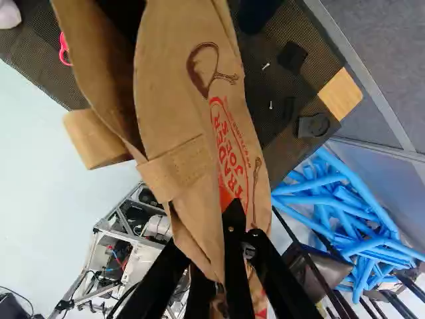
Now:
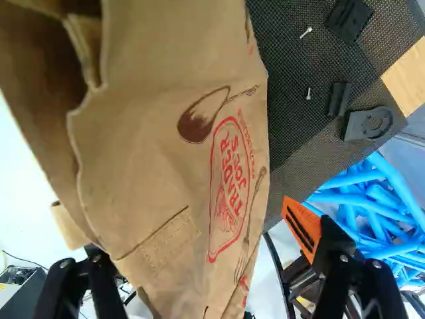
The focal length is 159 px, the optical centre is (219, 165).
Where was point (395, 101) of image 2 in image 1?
[329, 110]
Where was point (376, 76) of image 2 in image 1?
[314, 94]
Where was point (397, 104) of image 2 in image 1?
[331, 112]
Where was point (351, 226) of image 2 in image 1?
[324, 225]
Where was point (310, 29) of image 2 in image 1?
[268, 64]
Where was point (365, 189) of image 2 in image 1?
[332, 191]
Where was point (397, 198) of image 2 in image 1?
[361, 198]
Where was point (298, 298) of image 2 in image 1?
hidden
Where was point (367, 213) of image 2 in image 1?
[337, 212]
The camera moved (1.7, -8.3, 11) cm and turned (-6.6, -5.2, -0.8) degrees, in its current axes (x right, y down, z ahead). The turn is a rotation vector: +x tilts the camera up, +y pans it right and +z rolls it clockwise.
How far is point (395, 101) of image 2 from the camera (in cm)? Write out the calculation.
Same point in image 1: (329, 110)
Lens distortion: too large to triangulate
Depth ≈ 31.4 cm
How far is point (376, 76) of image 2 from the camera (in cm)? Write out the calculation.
Same point in image 1: (314, 94)
Lens distortion: too large to triangulate
Depth ≈ 29.8 cm
